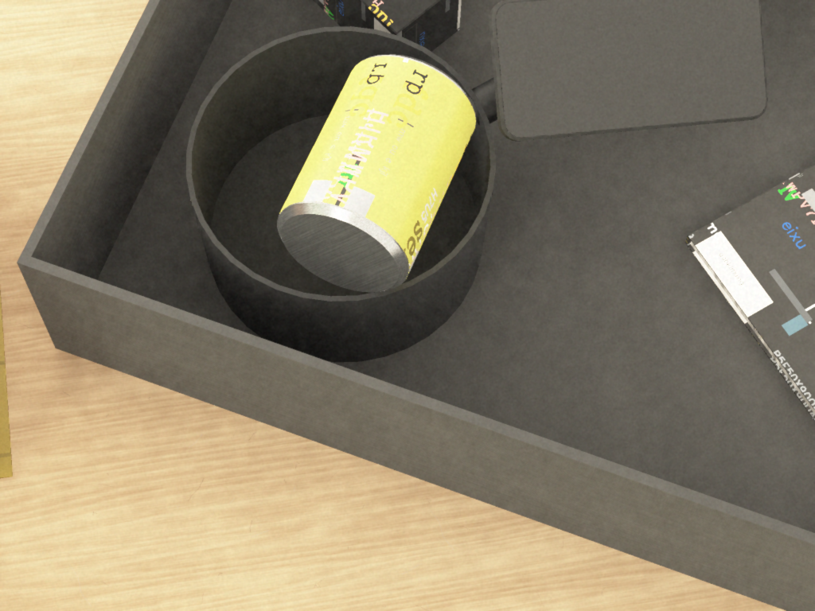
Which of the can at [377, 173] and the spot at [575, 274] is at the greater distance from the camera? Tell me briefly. The spot at [575, 274].
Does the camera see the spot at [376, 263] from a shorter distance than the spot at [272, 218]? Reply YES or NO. YES.
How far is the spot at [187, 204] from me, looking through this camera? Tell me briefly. It's roughly 109.5 cm from the lens.
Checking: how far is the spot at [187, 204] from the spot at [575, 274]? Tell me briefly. It's about 23.6 cm.
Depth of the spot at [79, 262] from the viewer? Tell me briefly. Roughly 103.1 cm from the viewpoint.
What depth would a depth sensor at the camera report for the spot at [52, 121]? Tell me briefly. Its depth is about 111.9 cm.
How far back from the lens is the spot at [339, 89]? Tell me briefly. 108.9 cm or so.
